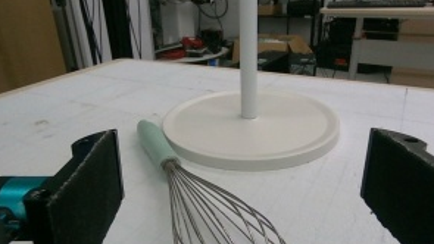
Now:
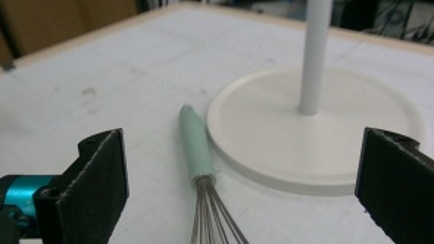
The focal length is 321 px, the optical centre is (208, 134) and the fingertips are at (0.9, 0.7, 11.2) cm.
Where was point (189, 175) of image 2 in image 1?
[155, 165]
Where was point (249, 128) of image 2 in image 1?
[201, 131]
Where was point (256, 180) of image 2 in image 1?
[214, 165]
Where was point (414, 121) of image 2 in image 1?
[330, 117]
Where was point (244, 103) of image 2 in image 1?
[194, 116]
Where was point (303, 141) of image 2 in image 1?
[249, 135]
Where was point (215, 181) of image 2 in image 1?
[180, 165]
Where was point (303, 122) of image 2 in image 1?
[246, 123]
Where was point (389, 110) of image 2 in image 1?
[311, 112]
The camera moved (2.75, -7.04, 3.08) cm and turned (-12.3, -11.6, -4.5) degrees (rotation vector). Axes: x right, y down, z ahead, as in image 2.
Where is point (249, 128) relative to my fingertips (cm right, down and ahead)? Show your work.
Match in image 1: (201, 131)
Lens distortion: small
With the camera's turn undone = (201, 131) rotated by (12.3, 11.6, 4.5) degrees = (271, 62)
Disparity in y = 62 - 128 = -66 px
Pixels from centre = 62 - 134 = -72 px
Depth = (focal length * move down - pixels from centre * move ahead) / disparity = (321 * (-7.04) - (-72) * 3.08) / (-66) = (-2259.84 - (-221.76)) / (-66) = -2038.08 / (-66) = 30.9 cm
Right of the camera = (x - centre x) * depth / focal length = (249 - 208) * 30.9 / 321 = 3.9 cm
Down from the camera = (y - centre y) * depth / focal length = (128 - 134) * 30.9 / 321 = -0.6 cm
Offset = (right, down, depth) - fingertips = (3.9, -0.6, 30.9) - (0.9, 0.7, 11.2) = (3.0, -1.3, 19.7) cm
Is that point where the fingertips would close? no
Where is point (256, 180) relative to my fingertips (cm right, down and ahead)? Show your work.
Match in image 1: (214, 165)
Lens distortion: small
With the camera's turn undone = (214, 165) rotated by (12.3, 11.6, 4.5) degrees = (281, 99)
Disparity in y = 99 - 180 = -81 px
Pixels from centre = 99 - 134 = -35 px
Depth = (focal length * move down - pixels from centre * move ahead) / disparity = (321 * (-7.04) - (-35) * 3.08) / (-81) = (-2259.84 - (-107.8)) / (-81) = -2152.04 / (-81) = 26.6 cm
Right of the camera = (x - centre x) * depth / focal length = (256 - 208) * 26.6 / 321 = 4.0 cm
Down from the camera = (y - centre y) * depth / focal length = (180 - 134) * 26.6 / 321 = 3.8 cm
Offset = (right, down, depth) - fingertips = (4.0, 3.8, 26.6) - (0.9, 0.7, 11.2) = (3.1, 3.1, 15.4) cm
Is that point where the fingertips would close? no
